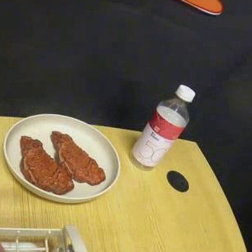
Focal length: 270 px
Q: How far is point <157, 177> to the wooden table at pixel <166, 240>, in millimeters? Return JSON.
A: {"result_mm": 144}
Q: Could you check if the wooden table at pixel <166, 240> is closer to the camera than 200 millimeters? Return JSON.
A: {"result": false}
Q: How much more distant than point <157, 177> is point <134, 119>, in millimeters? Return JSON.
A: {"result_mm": 138}
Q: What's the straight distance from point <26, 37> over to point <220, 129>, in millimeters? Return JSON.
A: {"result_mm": 544}
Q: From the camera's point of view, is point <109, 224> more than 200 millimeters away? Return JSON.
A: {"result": true}
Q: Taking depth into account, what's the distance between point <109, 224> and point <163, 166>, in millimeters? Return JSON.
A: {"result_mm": 213}
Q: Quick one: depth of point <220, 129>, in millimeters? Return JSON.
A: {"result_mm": 727}
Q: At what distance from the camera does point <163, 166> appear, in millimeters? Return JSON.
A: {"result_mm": 538}
